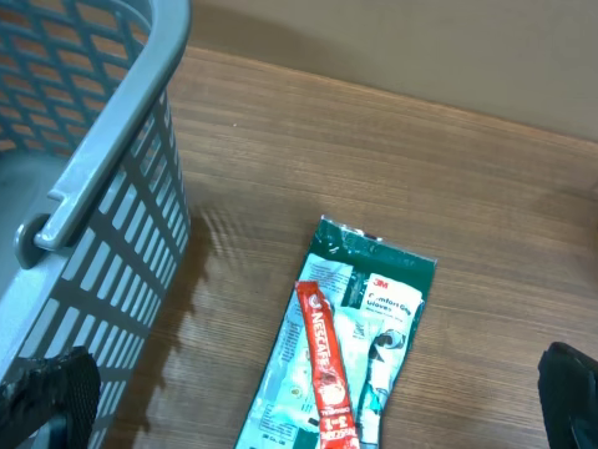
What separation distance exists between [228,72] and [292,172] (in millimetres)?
172

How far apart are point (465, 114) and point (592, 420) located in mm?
527

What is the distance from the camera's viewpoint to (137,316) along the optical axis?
32.1 cm

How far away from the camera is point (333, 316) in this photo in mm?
385

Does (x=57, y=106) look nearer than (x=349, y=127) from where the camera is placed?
Yes

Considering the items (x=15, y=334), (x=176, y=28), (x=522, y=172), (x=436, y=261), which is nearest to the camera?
(x=15, y=334)

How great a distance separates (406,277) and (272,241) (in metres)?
0.153

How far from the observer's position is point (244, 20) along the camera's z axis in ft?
1.665

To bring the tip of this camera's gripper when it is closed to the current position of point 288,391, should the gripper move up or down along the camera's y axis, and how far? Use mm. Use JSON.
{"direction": "down", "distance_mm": 117}

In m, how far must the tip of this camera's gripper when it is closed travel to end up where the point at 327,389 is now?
0.284

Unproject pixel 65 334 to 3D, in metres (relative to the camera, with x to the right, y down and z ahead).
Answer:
(-0.118, 0.056, 0.214)

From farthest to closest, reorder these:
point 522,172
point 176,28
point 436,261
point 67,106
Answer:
point 522,172, point 436,261, point 67,106, point 176,28

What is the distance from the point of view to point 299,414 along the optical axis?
35.8 centimetres

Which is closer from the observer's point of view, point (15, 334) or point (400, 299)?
point (15, 334)

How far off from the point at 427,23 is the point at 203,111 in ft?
0.944

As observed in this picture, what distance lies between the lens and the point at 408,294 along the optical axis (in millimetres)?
423

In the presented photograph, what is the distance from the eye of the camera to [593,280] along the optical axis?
451 millimetres

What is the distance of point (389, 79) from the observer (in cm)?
52.9

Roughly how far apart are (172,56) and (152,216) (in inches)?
5.02

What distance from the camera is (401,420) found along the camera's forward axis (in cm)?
38.8

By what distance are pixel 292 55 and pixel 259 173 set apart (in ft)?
0.570

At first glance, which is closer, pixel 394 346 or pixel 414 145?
pixel 394 346

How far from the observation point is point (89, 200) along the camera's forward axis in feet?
0.536

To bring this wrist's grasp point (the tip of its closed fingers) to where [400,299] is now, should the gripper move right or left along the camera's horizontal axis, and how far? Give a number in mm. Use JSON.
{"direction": "right", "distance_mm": 101}

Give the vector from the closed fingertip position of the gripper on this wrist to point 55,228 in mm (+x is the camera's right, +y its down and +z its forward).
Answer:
(-95, -32, 60)

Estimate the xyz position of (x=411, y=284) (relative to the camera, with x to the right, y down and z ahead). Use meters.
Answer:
(0.122, 0.065, 0.428)

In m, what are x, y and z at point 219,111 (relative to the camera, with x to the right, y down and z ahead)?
(-0.099, -0.143, 0.520)
